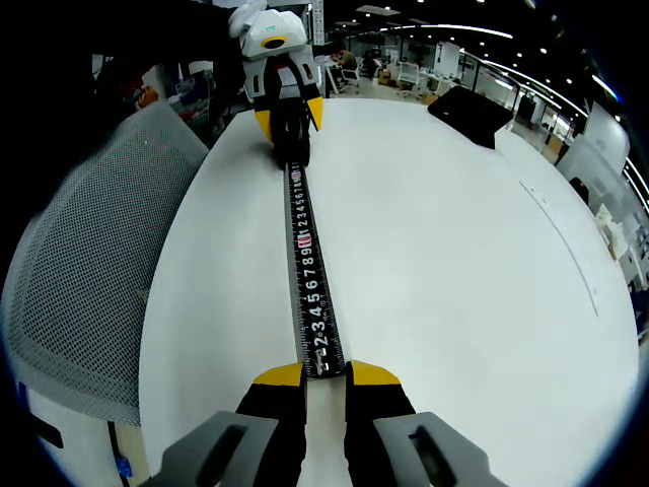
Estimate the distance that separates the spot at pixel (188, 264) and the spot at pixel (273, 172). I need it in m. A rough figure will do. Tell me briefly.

Best guess: 0.15 meters.

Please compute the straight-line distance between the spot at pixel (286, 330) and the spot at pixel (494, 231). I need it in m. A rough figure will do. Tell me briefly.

Somewhere around 0.24 meters.

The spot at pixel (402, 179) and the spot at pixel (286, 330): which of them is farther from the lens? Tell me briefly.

My answer is the spot at pixel (402, 179).

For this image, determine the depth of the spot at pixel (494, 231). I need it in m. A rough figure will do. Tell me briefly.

The spot at pixel (494, 231) sits about 0.19 meters away.

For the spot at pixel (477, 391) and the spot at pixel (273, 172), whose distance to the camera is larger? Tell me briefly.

The spot at pixel (273, 172).

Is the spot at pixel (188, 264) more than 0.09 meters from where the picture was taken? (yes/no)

Yes.

